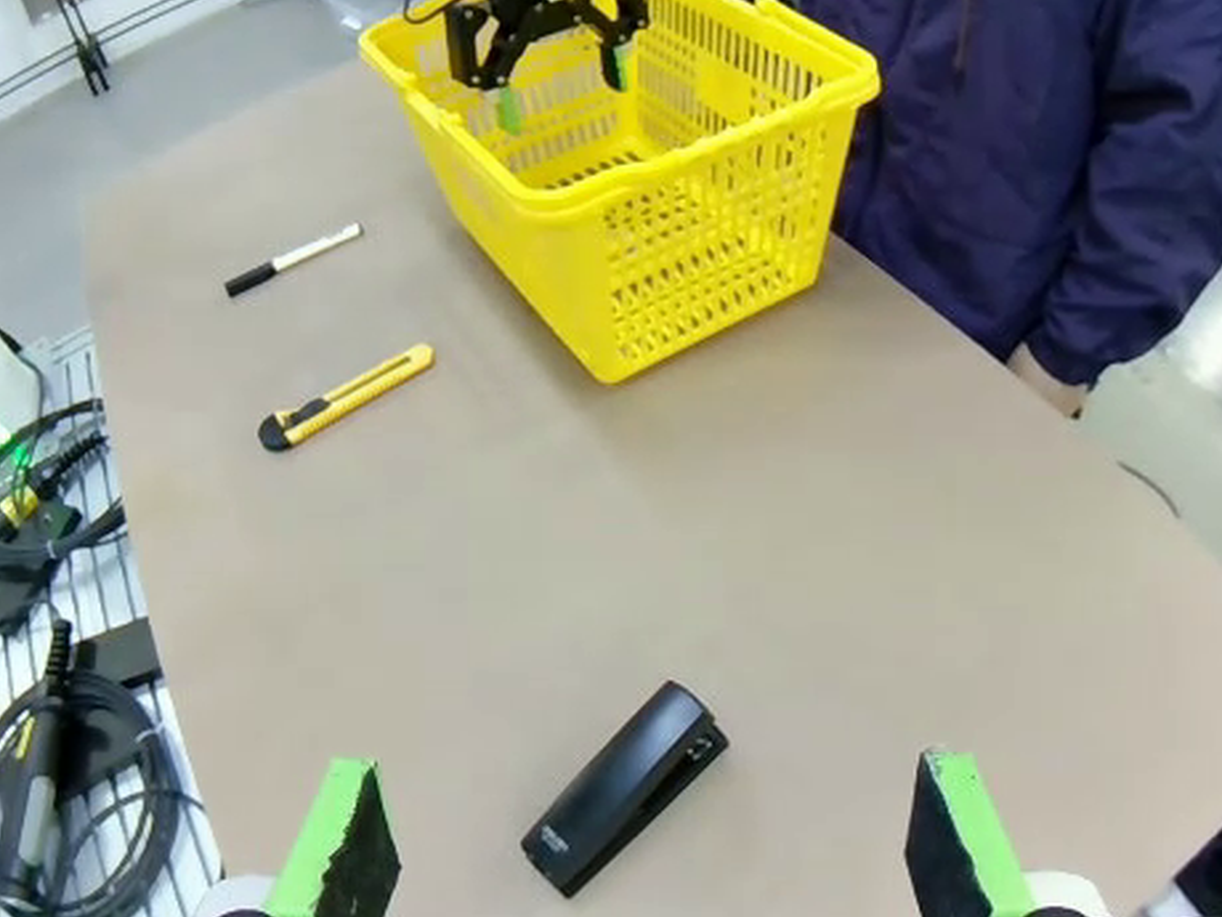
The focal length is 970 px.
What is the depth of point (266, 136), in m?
1.007
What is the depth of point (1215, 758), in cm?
44.8
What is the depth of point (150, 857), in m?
0.624
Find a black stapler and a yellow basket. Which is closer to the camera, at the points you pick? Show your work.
Black stapler: pixel (657, 753), depth ≈ 45.0 cm
Yellow basket: pixel (652, 213), depth ≈ 55.5 cm
Depths: 45.0 < 55.5
Closer: black stapler
